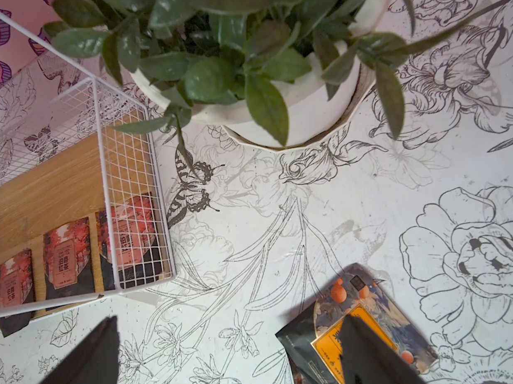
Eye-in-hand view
Input: For the fingertips to meet the potted plant, what sideways, vertical and forward/back shift is required? Tell me briefly.
Output: 0.3cm to the right, 8.9cm up and 4.9cm forward to reach the potted plant.
